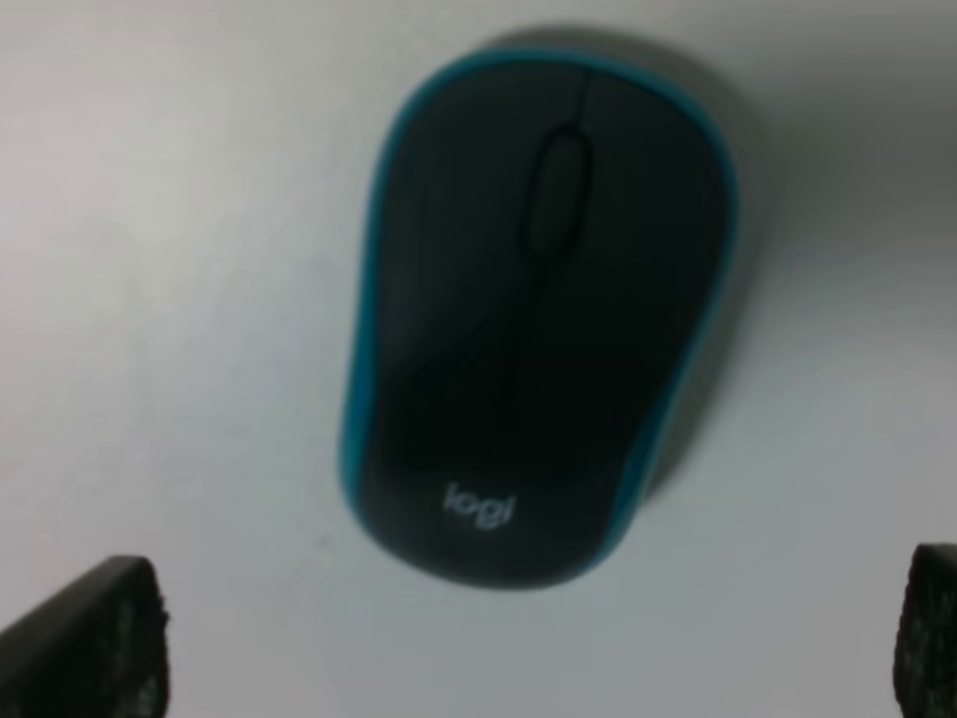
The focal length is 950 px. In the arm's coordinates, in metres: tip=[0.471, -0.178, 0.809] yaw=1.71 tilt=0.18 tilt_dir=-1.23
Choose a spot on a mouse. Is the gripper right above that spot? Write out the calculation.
Mouse: at (552, 222)
Spot straight below the gripper: (558, 478)
Error right in the picture: about -0.002 m
Error up in the picture: about 0.041 m
Picture right, in the arm's axes = (cos(yaw), sin(yaw)) = (cos(1.71), sin(1.71)) = (-0.139, 0.990)
Picture up, in the arm's axes = (-sin(yaw), cos(yaw)) = (-0.990, -0.139)
Move = error right * picture right + error up * picture up = -0.002 * (-0.139, 0.990) + 0.041 * (-0.990, -0.139) = (-0.040, -0.008) m
Target = tip + move = (0.471, -0.178) + (-0.040, -0.008) = (0.431, -0.186) m
Distance to move = sqrt((-0.040)^2 + (-0.008)^2) = 0.041 m
Lined up (within 0.02 m)? 0.041 >= 0.02, so no
